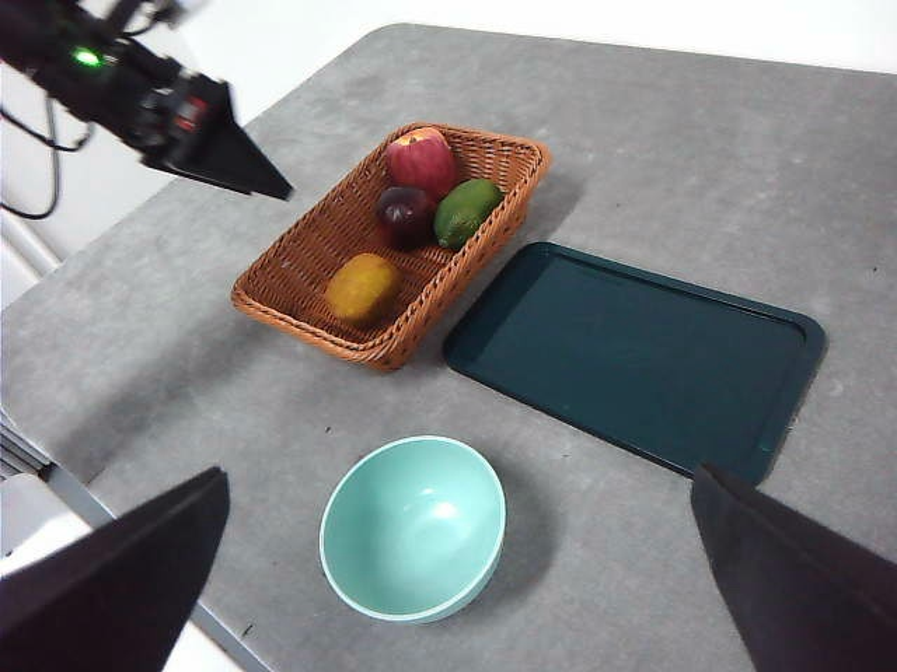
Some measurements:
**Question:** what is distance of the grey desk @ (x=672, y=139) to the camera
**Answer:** About 663 mm

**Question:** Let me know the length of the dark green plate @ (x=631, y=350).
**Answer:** About 269 mm

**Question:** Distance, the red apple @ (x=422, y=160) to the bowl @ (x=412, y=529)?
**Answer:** About 355 mm

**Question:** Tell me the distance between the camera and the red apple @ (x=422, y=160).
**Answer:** About 618 mm

